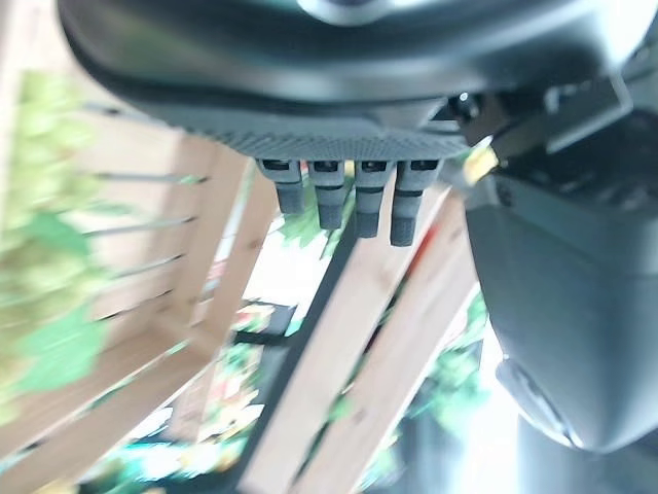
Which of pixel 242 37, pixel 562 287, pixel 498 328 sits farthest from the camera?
pixel 498 328

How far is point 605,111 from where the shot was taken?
0.05 meters

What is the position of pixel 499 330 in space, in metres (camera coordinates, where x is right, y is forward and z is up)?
(0.047, 0.094, -0.022)

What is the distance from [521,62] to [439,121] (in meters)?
0.02

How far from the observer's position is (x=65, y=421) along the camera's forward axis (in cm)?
35.2

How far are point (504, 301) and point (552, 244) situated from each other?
0.03 meters

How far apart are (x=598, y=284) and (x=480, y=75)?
47mm

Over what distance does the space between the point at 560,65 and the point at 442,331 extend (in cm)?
32.2

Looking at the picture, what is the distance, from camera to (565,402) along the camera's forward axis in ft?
0.28

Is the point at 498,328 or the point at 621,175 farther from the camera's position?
the point at 498,328

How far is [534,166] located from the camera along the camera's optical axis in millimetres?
61

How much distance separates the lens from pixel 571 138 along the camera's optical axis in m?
0.06

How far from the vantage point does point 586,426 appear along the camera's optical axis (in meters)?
0.08

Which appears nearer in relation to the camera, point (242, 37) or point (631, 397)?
point (242, 37)

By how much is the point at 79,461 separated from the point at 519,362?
1.447 feet

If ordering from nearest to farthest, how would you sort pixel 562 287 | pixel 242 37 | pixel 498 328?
pixel 242 37 → pixel 562 287 → pixel 498 328

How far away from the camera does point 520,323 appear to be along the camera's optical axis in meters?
0.08

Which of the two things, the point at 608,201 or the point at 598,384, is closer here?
the point at 608,201

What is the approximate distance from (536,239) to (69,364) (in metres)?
0.36

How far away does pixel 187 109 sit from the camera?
2.14 inches

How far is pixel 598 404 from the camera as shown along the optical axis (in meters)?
0.08

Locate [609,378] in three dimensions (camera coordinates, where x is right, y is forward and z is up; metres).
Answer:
(0.061, 0.071, -0.028)

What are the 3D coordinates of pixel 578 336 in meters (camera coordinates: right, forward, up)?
(0.052, 0.070, -0.018)
